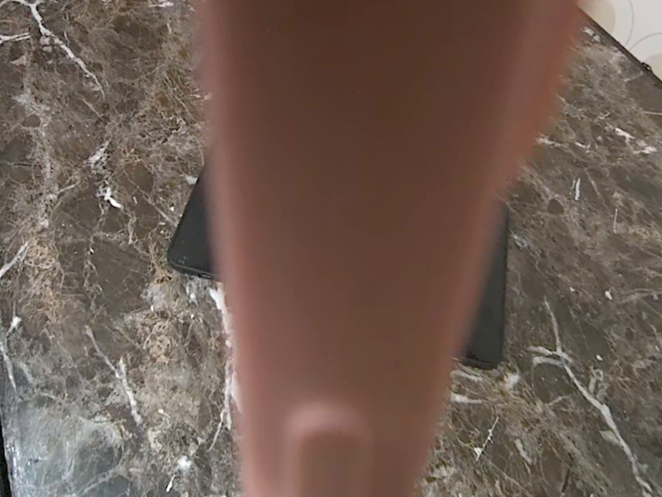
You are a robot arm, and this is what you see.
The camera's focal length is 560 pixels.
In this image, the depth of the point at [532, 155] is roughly 55.4 cm.
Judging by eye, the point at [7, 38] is 56.3 cm from the camera.
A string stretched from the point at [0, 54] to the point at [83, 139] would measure 15.0 cm.
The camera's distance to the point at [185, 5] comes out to 61.4 cm.
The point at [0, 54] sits 54.9 cm from the camera.
